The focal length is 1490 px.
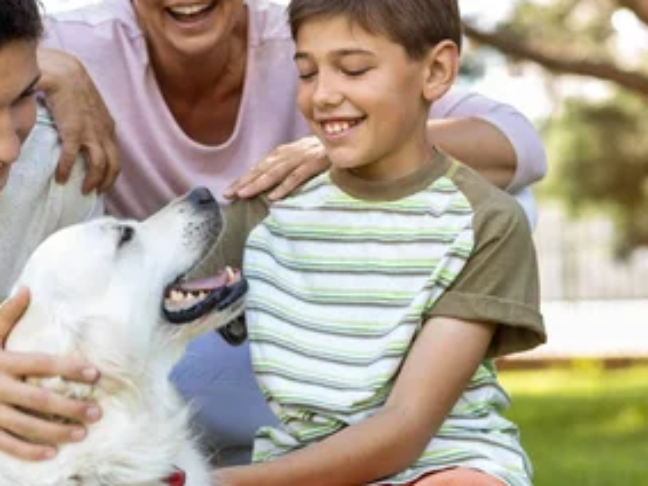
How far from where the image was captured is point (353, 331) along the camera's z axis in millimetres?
2947

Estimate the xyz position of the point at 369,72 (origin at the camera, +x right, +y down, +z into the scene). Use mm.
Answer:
(89, -334, 2929)

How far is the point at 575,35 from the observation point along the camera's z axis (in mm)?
13526

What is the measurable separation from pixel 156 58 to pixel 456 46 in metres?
0.89

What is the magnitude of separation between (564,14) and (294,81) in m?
9.62

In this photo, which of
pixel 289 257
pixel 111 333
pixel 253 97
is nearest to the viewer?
pixel 111 333

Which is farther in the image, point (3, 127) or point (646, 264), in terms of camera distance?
point (646, 264)

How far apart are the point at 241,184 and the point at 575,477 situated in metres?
3.07

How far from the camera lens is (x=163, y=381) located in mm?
2669

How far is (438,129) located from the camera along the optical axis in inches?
133

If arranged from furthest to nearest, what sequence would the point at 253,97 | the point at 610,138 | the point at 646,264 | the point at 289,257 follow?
the point at 646,264, the point at 610,138, the point at 253,97, the point at 289,257

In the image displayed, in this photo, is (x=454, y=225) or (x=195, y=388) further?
(x=195, y=388)

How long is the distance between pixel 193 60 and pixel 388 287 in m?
0.89

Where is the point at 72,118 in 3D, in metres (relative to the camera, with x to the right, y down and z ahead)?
(-0.54, -0.27, 3.18)

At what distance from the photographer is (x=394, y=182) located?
302 cm

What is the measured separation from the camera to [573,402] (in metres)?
10.4

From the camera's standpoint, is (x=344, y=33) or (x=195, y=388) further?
(x=195, y=388)

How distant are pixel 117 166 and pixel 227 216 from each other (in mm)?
279

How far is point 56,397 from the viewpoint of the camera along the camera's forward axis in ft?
8.00

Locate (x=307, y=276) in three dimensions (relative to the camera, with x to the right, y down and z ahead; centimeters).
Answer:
(-3, 7, 302)

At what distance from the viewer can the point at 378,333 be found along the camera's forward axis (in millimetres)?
2931

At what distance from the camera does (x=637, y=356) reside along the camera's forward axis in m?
15.0

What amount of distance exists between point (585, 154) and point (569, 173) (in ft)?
1.08
